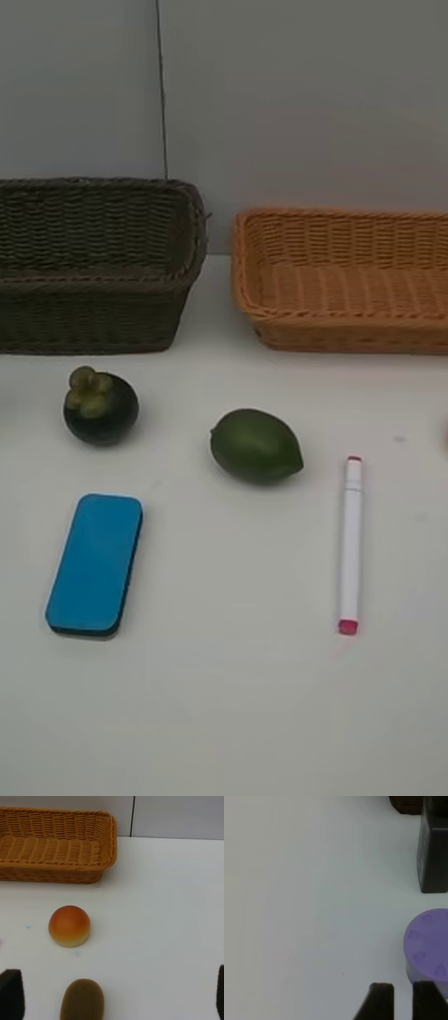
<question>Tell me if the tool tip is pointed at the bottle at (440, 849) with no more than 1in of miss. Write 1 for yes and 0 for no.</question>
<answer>0</answer>
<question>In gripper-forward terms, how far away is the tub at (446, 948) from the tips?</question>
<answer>7.9in in the pointing direction.</answer>
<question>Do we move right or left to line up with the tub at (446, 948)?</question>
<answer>The answer is right.</answer>
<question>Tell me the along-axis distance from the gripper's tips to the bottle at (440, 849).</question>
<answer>The bottle at (440, 849): 10.8in.</answer>
